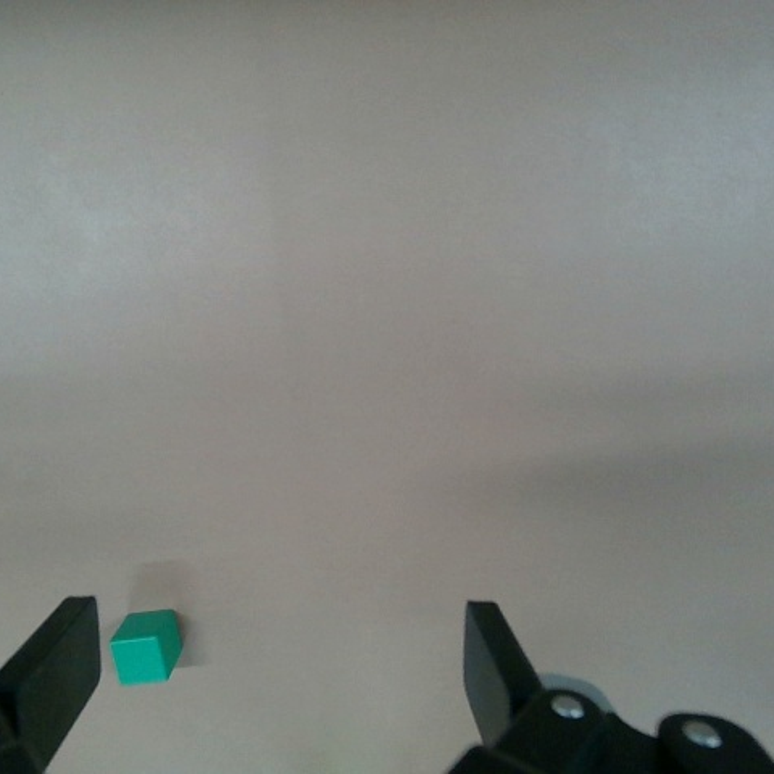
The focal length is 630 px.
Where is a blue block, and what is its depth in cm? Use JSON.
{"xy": [144, 644], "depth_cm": 58.2}
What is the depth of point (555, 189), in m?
0.537
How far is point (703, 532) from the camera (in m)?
0.587
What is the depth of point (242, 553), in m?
0.614
